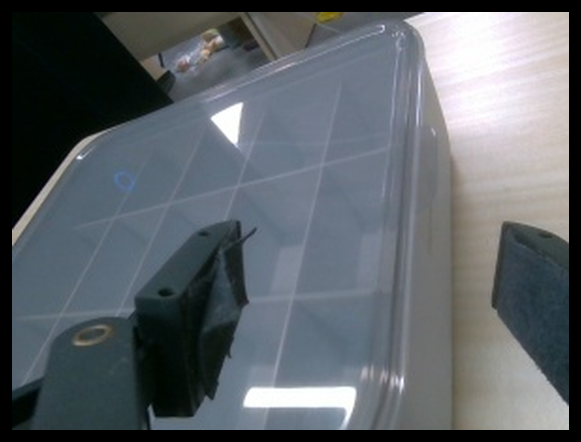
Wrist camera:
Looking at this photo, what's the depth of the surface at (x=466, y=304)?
The depth of the surface at (x=466, y=304) is 20.0 centimeters.

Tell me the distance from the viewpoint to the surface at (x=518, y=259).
The camera is separated from the surface at (x=518, y=259) by 8.6 centimeters.

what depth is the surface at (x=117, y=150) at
Along the camera's viewing axis, the surface at (x=117, y=150) is 37.7 centimeters out.

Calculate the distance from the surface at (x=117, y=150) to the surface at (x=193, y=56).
Straight-line distance, the surface at (x=117, y=150) to the surface at (x=193, y=56): 240.0 centimeters.

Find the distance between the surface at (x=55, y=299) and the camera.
The distance from the camera to the surface at (x=55, y=299) is 30.5 centimeters.

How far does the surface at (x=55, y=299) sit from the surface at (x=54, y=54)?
Between the surface at (x=54, y=54) and the surface at (x=55, y=299), the distance is 121.2 centimeters.

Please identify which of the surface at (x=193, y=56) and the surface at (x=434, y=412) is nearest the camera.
Depth-wise, of the surface at (x=193, y=56) and the surface at (x=434, y=412), the nearer is the surface at (x=434, y=412).

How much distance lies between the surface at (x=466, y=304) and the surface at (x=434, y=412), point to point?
Measured point to point, the surface at (x=466, y=304) and the surface at (x=434, y=412) are 6.6 centimeters apart.

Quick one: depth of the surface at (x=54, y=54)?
The z-distance from the camera to the surface at (x=54, y=54) is 125.7 centimeters.

